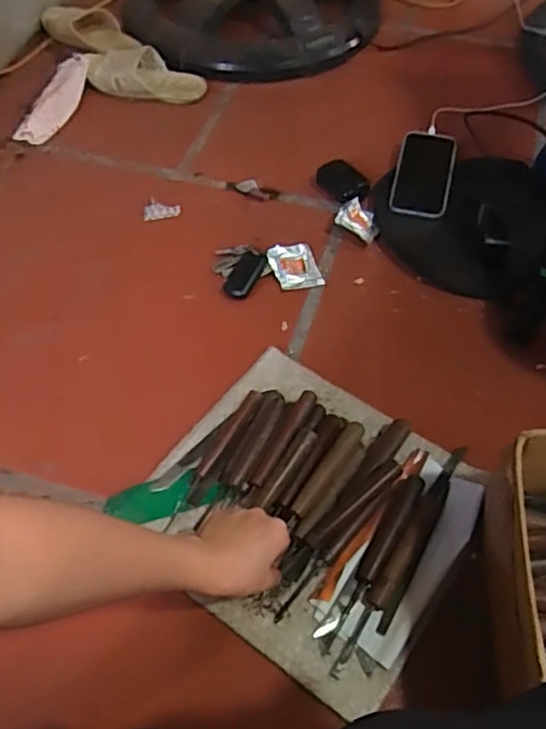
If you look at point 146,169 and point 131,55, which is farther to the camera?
point 131,55

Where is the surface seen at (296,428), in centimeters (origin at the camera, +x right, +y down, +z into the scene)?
(2.4, 6.6, 66.4)

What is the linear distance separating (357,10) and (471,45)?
0.216 meters

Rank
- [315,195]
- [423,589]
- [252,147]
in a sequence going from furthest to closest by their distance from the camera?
[252,147] > [315,195] > [423,589]

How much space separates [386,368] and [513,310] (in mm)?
176

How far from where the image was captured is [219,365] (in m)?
0.744

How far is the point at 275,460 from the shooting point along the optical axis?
2.116 ft

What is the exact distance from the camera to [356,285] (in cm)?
82.1

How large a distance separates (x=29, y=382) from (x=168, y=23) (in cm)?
71.7

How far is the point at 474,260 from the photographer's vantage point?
0.828 m

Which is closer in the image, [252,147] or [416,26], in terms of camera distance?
[252,147]

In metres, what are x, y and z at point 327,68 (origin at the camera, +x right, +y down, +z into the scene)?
(0.094, -0.508, 1.114)

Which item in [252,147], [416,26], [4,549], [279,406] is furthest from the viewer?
[416,26]

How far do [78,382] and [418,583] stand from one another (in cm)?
43.0

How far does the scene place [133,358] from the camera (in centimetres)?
75.1

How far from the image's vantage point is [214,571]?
47.2cm

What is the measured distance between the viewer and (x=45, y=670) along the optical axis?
558mm

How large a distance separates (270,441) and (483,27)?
3.183ft

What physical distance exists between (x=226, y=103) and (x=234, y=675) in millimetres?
852

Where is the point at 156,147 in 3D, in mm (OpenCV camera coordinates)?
(-178, -332, 994)

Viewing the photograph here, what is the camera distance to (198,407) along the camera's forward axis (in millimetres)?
708

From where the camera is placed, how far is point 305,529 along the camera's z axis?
24.03 inches
